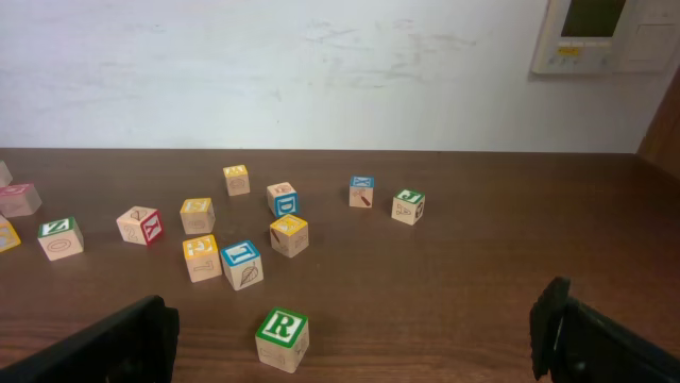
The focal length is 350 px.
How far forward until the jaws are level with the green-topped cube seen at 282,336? 11.1 centimeters
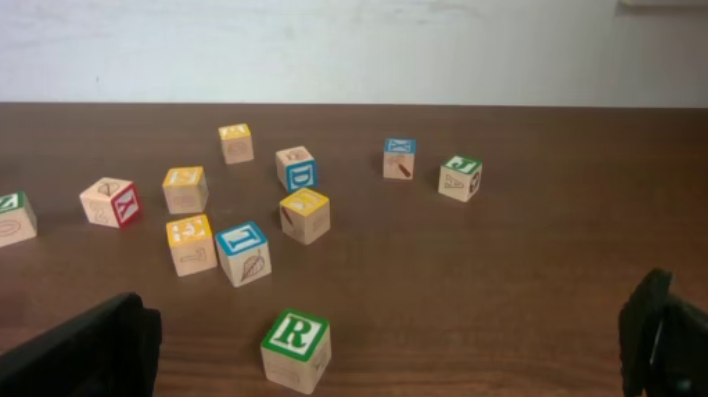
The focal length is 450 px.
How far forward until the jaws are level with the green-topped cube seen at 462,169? 30.7 centimeters
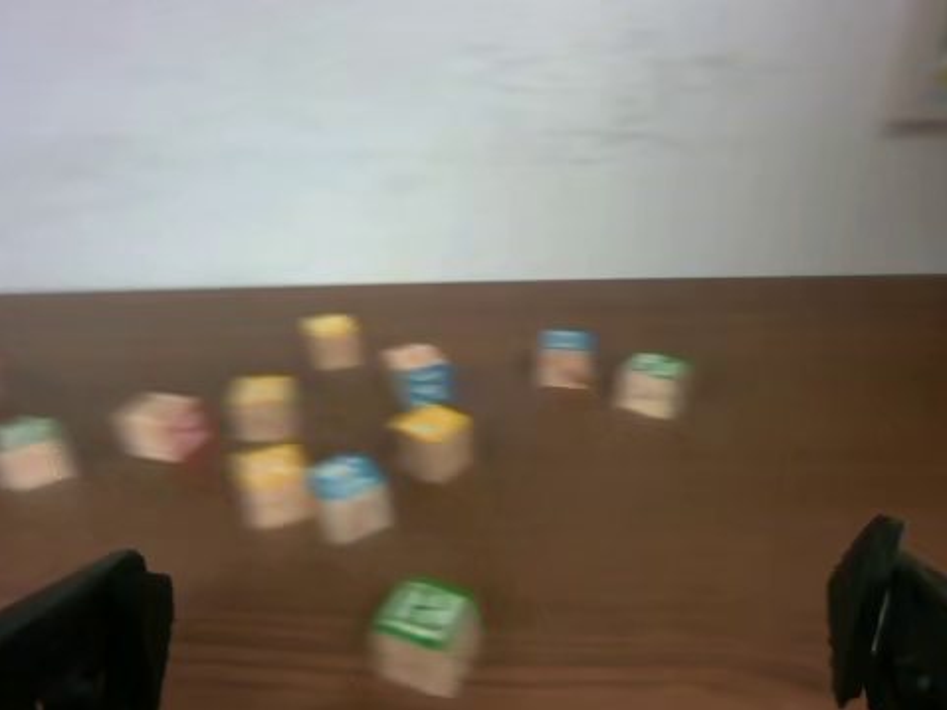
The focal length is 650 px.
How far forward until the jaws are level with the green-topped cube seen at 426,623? 11.5 centimeters
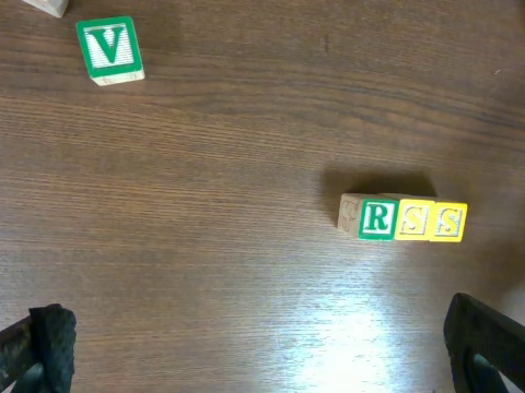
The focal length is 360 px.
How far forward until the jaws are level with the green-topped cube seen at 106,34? 14.4 centimeters
